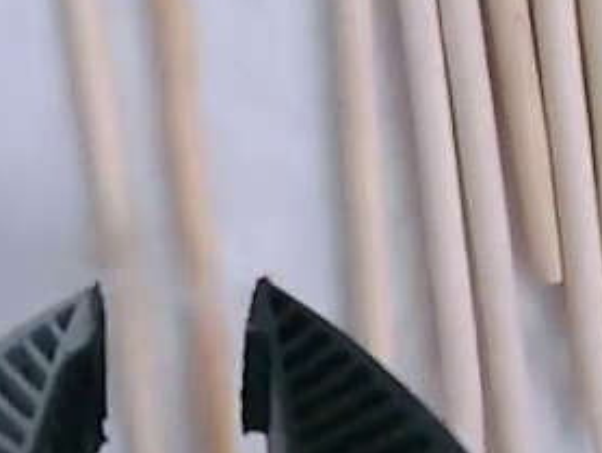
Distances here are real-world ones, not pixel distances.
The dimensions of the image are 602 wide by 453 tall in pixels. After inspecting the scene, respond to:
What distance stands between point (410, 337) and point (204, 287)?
0.107 ft

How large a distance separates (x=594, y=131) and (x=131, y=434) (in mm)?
86

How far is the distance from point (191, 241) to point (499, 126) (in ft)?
0.163

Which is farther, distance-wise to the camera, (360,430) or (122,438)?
(122,438)

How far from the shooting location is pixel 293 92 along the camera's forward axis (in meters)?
0.150

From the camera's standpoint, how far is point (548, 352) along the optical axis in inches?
6.35

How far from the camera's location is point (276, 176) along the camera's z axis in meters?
0.154

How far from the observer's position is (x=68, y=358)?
116 millimetres

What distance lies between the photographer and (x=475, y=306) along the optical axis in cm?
15.9

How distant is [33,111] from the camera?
0.148 m

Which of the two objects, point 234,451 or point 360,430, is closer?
point 360,430

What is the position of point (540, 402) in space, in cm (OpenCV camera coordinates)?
(3.6, 2.7, 16.3)

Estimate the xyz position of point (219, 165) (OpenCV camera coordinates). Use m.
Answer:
(-0.012, -0.009, 0.153)

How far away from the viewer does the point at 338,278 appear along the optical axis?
0.158 metres

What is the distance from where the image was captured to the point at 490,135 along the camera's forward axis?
0.150 metres

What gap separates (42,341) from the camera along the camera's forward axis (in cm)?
12.2

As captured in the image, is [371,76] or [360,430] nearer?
[360,430]

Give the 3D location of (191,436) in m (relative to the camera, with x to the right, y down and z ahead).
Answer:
(-0.018, 0.034, 0.164)

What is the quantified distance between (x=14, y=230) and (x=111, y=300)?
1.9cm

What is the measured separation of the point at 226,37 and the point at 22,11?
0.032 metres

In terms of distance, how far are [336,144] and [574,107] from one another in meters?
0.034
